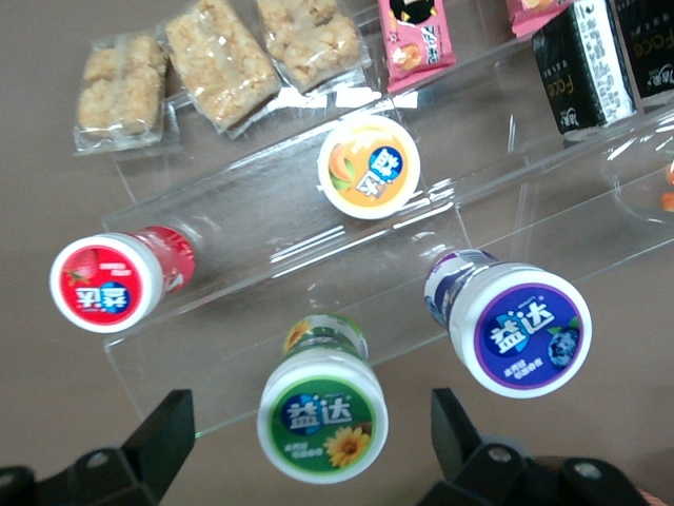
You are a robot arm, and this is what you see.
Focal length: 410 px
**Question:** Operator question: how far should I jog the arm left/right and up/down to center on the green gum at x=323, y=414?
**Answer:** 0.002 metres right, 0.014 metres down

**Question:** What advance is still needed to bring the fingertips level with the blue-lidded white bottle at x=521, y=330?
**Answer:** 0.012 metres

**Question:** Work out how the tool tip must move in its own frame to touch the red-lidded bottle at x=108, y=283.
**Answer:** 0.118 metres left, 0.029 metres up, 0.069 metres forward

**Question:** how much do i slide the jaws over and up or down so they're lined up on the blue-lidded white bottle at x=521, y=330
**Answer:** 0.083 metres right, 0.021 metres up

